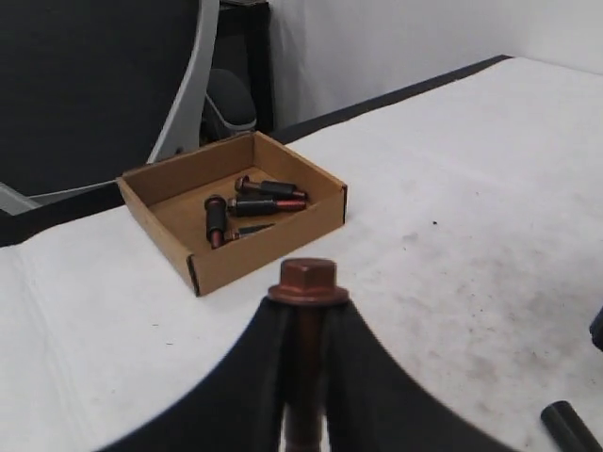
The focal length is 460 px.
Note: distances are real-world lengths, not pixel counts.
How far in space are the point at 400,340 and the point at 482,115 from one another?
390 millimetres

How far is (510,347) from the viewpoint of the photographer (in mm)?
305

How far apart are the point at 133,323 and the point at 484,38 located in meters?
0.77

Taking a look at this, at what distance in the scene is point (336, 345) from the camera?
93mm

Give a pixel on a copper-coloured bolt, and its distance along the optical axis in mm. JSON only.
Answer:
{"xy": [303, 279], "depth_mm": 113}

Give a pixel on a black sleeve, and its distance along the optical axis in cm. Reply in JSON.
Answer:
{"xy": [570, 427], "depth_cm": 25.0}

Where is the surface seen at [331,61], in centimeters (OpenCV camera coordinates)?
(7.7, -38.7, 125.1)

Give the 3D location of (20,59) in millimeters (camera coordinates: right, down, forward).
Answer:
(-360, -187, 599)

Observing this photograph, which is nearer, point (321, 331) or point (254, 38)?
point (321, 331)

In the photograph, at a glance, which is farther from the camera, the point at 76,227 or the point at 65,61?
the point at 65,61

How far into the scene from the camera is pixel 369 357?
0.282 feet

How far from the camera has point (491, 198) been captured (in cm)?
44.7

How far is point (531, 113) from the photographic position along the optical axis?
1.944 feet

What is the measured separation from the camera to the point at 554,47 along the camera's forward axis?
743 mm

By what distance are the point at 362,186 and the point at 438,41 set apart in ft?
1.89

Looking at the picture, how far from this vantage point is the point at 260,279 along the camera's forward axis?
378mm

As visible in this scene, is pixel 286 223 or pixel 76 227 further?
pixel 76 227

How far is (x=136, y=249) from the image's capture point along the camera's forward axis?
427mm

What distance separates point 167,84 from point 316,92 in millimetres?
732
